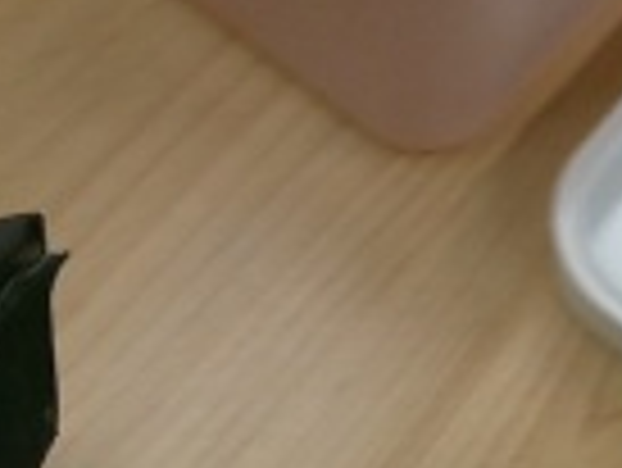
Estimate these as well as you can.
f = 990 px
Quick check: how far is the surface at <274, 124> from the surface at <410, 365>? 7.2 cm
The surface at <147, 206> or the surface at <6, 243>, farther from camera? the surface at <147, 206>
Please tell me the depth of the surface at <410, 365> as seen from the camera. 23.1 cm
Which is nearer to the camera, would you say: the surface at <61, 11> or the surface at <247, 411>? the surface at <247, 411>
